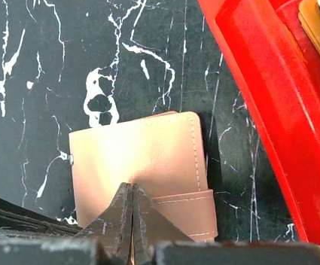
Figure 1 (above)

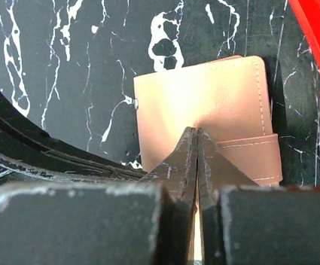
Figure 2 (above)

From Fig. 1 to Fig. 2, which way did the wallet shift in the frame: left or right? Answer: Right
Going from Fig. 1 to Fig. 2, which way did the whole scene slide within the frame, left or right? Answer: Right
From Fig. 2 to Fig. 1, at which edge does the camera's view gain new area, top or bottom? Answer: Top
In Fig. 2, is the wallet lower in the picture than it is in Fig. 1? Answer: No
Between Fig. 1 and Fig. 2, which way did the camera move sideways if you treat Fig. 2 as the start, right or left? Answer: Right
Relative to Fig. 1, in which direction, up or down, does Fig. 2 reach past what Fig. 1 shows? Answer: Down
